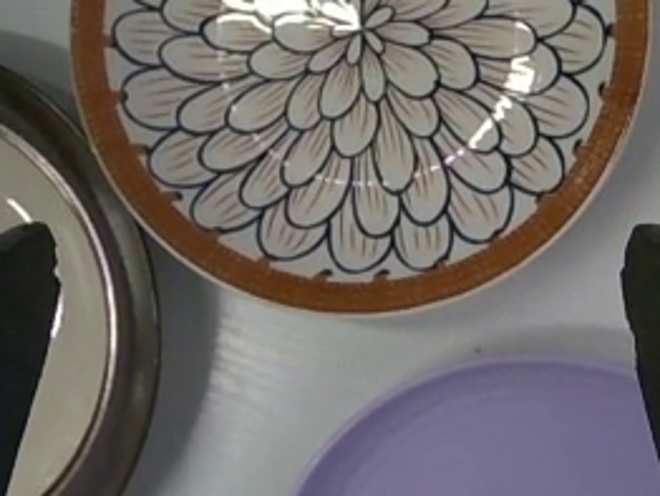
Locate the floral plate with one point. (x=364, y=13)
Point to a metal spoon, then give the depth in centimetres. not in frame
